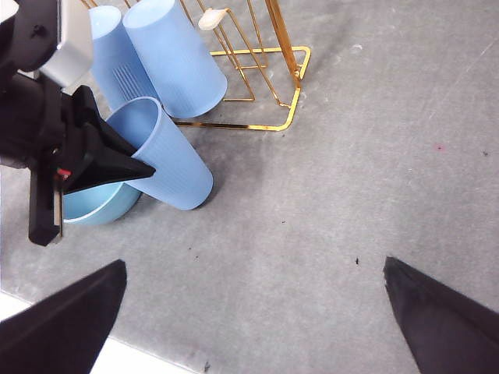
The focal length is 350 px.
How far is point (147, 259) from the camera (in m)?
0.384
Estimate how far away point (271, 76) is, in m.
0.450
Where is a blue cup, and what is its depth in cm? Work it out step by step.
Position in the image: (189, 82)
Edges: (145, 70), (202, 42)
Size in pixels = sqrt((202 - 145)**2 + (70 - 42)**2) = 64 px
True size ~ 6.5 cm
Distance = focal length * true size / size in pixels = 350 * 6.5 / 64 = 35.5 cm
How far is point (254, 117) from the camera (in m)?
0.427
